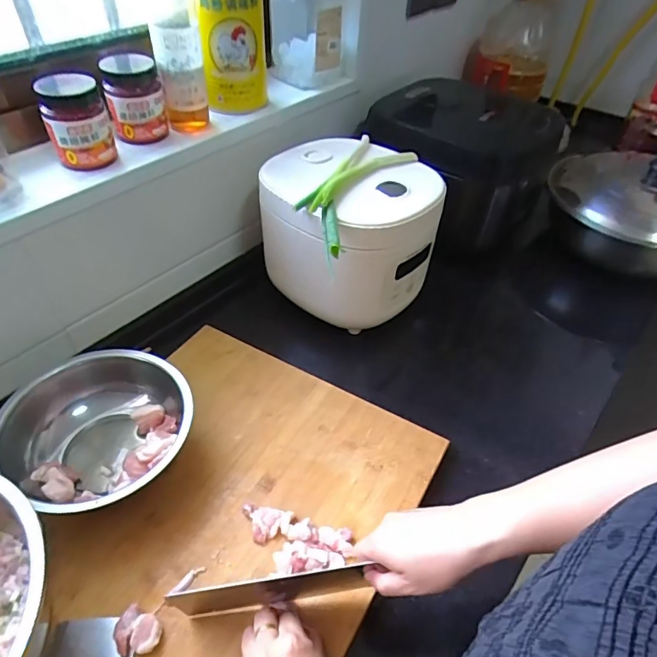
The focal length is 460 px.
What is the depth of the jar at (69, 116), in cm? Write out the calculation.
Opposite edges: (61, 73), (93, 170)
Real size ≈ 12.0 cm
Size in pixels = sqrt((93 - 61)^2 + (170 - 73)^2) = 102 px
Distance = focal length * real size / size in pixels = 460 * 12.0 / 102 = 54.1 cm
